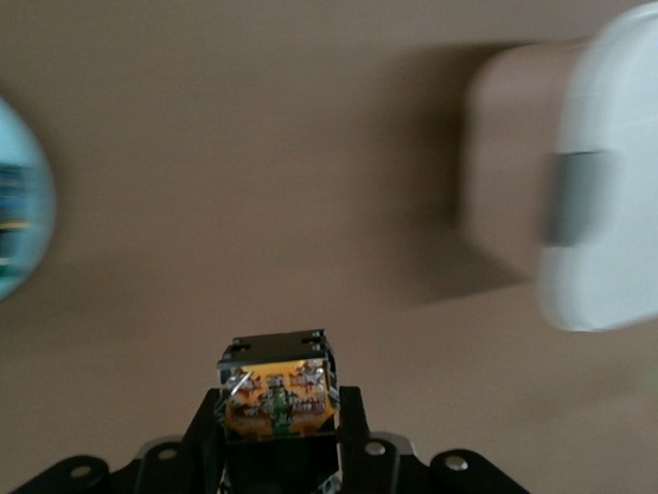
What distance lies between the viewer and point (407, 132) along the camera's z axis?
41.3 cm

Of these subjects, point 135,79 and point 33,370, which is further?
point 33,370

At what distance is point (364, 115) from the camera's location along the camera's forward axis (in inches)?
15.43

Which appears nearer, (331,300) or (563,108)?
(563,108)

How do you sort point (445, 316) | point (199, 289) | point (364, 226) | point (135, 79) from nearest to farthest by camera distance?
1. point (135, 79)
2. point (199, 289)
3. point (364, 226)
4. point (445, 316)

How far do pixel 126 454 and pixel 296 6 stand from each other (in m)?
0.412

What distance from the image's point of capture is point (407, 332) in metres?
0.494

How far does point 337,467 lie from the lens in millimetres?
140

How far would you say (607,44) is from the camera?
28.6 cm

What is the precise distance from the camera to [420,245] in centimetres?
46.1

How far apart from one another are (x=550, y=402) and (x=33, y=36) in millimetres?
697

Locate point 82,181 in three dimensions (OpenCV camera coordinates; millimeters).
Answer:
(-179, -47, 326)

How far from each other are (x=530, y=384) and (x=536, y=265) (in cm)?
31.3

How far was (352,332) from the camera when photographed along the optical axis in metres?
0.466

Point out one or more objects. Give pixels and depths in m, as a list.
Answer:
- orange switch (275,393): 0.136 m

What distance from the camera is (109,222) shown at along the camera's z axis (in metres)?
0.342

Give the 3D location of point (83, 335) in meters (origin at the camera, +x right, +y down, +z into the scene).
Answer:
(-0.198, 0.072, 0.364)

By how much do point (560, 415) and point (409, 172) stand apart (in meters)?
0.454
